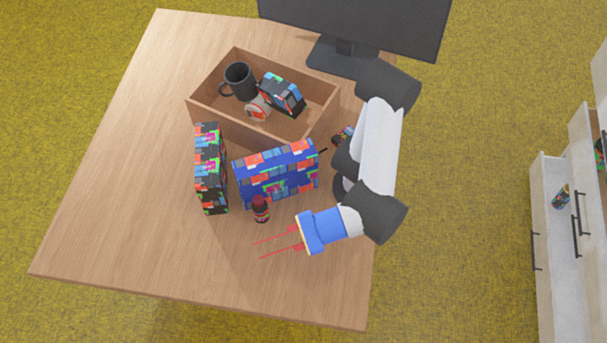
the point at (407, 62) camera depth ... 2.6 meters
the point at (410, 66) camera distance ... 2.6 meters
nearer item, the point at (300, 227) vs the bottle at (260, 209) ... the point at (300, 227)
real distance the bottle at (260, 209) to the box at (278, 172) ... 0.1 meters
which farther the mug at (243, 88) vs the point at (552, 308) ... the point at (552, 308)
